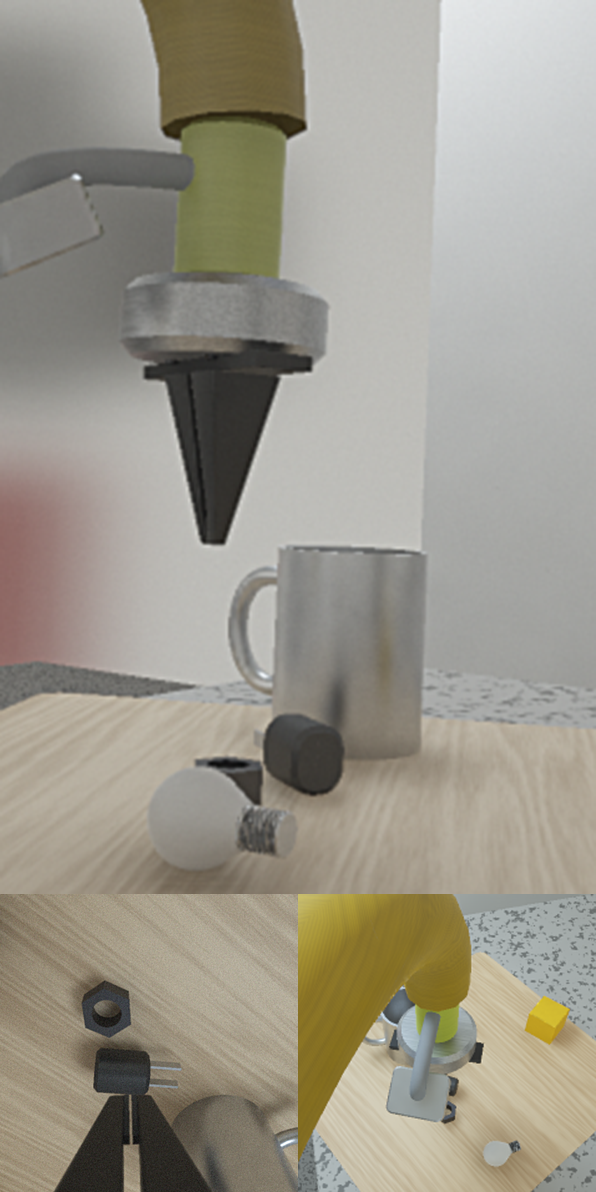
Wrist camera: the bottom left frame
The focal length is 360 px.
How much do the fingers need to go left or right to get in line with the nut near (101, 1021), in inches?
0.6 inches left.
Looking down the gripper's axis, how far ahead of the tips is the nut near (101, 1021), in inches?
About 3.5 inches.
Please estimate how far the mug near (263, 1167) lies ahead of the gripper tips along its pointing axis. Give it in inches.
About 1.3 inches.
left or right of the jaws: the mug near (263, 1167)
Right.
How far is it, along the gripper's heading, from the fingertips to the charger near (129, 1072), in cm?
About 7.0 centimeters.
